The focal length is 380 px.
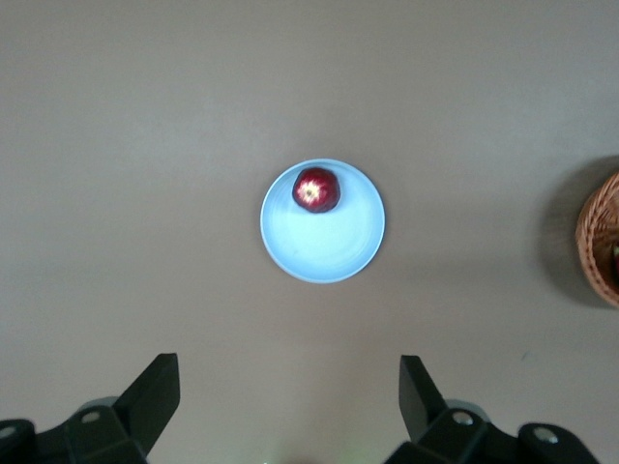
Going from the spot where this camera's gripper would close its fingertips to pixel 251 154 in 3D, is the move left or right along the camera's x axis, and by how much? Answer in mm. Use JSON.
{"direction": "left", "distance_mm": 89}

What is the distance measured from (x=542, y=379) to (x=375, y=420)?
0.300 metres

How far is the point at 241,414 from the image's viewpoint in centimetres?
70.2

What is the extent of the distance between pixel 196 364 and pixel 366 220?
40.8cm

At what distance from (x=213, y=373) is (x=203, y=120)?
451 mm

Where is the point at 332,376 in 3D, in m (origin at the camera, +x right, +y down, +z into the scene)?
(0.035, 0.254, 0.676)

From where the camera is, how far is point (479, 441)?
0.096 m

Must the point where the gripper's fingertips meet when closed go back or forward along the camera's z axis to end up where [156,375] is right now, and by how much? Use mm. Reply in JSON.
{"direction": "back", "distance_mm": 34}

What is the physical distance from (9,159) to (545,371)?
1.003 meters

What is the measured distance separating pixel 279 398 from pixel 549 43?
736 mm

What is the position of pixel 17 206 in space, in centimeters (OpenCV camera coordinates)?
(-52.4, -5.3, 66.0)

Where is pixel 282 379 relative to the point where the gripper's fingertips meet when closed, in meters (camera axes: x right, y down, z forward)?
(-0.044, 0.200, 0.519)

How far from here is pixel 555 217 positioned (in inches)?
23.60

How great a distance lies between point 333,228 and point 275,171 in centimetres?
13.4

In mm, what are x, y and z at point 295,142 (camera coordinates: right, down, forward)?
(-28, -152, 608)

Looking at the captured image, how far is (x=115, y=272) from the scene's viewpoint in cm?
66.9

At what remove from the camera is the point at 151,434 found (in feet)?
0.416

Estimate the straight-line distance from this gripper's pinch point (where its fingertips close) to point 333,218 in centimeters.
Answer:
46.5

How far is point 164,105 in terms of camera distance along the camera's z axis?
24.07 inches

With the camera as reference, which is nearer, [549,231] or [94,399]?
[549,231]

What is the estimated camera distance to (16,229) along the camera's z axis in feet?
2.191

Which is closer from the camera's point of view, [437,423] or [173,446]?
[437,423]

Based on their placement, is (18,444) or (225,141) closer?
(18,444)

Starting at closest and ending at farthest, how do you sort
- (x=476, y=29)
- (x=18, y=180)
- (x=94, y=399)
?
(x=476, y=29) < (x=18, y=180) < (x=94, y=399)

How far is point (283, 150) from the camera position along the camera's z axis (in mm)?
611

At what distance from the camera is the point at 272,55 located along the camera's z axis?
0.587 metres

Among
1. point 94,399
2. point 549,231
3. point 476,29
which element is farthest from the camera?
point 94,399
